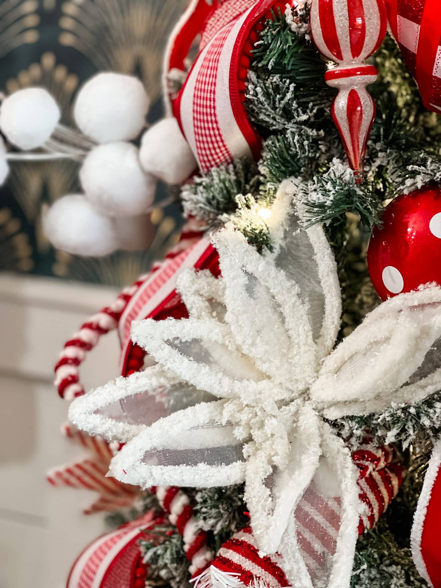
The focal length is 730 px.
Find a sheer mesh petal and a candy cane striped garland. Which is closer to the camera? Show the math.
Sheer mesh petal: at (309, 270), depth ≈ 58.1 cm
Candy cane striped garland: at (108, 325), depth ≈ 77.3 cm
Comparison: 58.1 < 77.3
Closer: sheer mesh petal
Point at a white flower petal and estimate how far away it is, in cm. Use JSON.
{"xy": [183, 451], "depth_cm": 55.4}
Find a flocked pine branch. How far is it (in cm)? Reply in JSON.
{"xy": [290, 55], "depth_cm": 56.3}
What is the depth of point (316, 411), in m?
0.558
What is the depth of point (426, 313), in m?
0.509
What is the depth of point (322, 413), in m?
0.557
